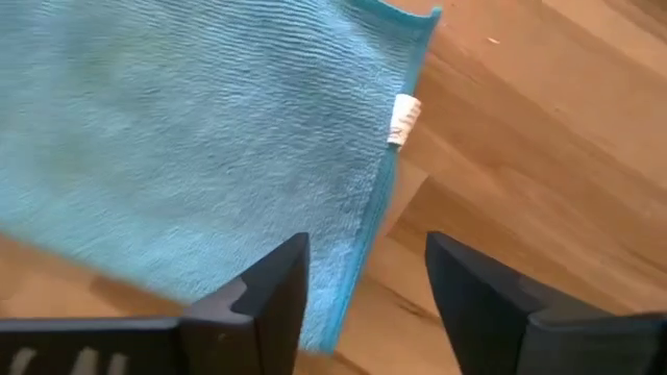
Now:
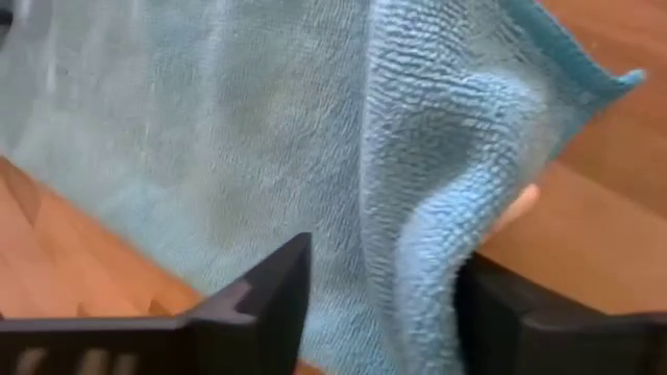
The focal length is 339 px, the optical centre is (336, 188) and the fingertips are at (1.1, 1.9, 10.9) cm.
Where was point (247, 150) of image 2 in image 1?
[90, 101]
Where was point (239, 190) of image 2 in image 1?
[79, 137]
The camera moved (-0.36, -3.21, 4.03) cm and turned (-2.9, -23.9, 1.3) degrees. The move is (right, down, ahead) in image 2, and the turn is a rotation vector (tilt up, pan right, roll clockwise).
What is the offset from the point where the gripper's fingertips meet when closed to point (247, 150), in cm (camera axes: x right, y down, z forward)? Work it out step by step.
In image 1: (90, 101)
Lens distortion: small
With the camera's turn undone = (90, 101) rotated by (2.9, 23.9, -1.3) degrees = (260, 102)
Shift in y = 102 − 150 = -48 px
Pixels from centre = 102 − 188 = -86 px
Depth = (focal length × move down − pixels from centre × move ahead) / shift = (339 × (-3.21) − (-86) × 4.03) / (-48) = (-1088.19 − (-346.58)) / (-48) = -741.61 / (-48) = 15.5 cm
Right of the camera = (x − centre x) × depth / focal length = (247 − 336) × 15.5 / 339 = -4.1 cm
Down from the camera = (y − centre y) × depth / focal length = (150 − 188) × 15.5 / 339 = -1.7 cm
Offset = (right, down, depth) − fingertips = (-4.1, -1.7, 15.5) − (1.1, 1.9, 10.9) = (-5.2, -3.6, 4.6) cm
Would closing now pinch that exact spot? no
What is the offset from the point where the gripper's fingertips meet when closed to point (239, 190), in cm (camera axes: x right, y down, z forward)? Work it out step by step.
In image 1: (79, 137)
Lens distortion: small
With the camera's turn undone = (79, 137) rotated by (2.9, 23.9, -1.3) degrees = (254, 133)
Shift in y = 133 − 190 = -57 px
Pixels from centre = 133 − 188 = -55 px
Depth = (focal length × move down − pixels from centre × move ahead) / shift = (339 × (-3.21) − (-55) × 4.03) / (-57) = (-1088.19 − (-221.65)) / (-57) = -866.54 / (-57) = 15.2 cm
Right of the camera = (x − centre x) × depth / focal length = (239 − 336) × 15.2 / 339 = -4.3 cm
Down from the camera = (y − centre y) × depth / focal length = (190 − 188) × 15.2 / 339 = 0.1 cm
Offset = (right, down, depth) − fingertips = (-4.3, 0.1, 15.2) − (1.1, 1.9, 10.9) = (-5.4, -1.8, 4.3) cm
Would closing now pinch that exact spot? no
